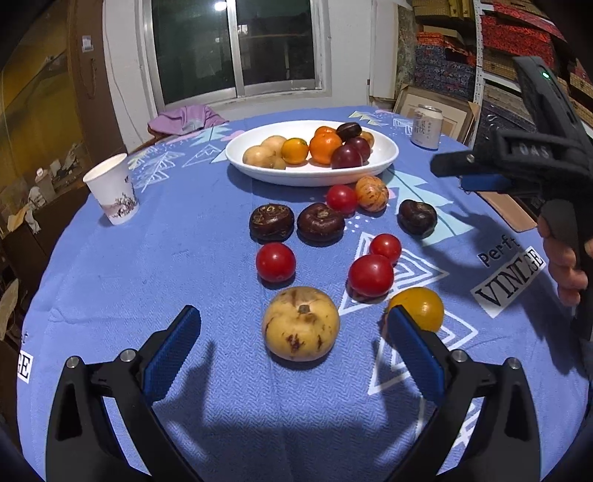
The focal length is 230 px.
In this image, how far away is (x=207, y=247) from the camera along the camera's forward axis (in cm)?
20.7

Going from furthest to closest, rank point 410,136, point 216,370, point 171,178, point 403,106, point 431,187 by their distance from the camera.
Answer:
point 403,106 > point 410,136 > point 171,178 > point 431,187 > point 216,370

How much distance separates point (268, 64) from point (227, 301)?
155.6cm

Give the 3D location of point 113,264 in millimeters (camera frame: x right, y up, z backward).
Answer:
(-198, -22, -193)

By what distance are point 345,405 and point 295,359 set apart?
0.042 meters

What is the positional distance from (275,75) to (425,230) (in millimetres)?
1512

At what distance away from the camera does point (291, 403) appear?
107mm

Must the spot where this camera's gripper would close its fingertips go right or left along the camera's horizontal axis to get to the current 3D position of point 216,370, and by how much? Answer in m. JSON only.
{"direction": "left", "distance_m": 0.048}

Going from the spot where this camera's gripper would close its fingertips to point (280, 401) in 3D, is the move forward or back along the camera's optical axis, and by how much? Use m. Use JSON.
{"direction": "back", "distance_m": 0.023}

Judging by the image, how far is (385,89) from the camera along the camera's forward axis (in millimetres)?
1270

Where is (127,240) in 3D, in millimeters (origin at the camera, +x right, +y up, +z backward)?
(-201, 5, -223)

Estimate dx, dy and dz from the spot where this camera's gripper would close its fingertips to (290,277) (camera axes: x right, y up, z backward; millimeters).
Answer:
(-2, 11, -37)

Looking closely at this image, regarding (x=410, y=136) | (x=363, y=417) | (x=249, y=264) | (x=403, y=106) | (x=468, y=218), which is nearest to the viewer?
(x=363, y=417)

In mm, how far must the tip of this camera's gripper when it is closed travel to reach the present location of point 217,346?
61

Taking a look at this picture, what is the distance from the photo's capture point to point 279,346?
111 mm

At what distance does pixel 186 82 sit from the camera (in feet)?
3.530

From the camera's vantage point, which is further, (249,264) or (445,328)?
(249,264)

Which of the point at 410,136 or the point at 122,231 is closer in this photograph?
the point at 122,231

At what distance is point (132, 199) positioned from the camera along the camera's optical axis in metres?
0.258

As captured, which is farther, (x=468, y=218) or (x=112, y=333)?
(x=468, y=218)

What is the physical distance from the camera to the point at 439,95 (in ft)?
3.132

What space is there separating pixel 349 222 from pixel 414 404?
0.173 meters

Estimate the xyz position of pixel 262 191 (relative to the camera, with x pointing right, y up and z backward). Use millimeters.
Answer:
(-38, 65, -273)

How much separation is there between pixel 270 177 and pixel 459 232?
0.219 m

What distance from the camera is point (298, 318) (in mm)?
112

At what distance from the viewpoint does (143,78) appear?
858mm

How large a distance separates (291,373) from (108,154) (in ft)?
4.491
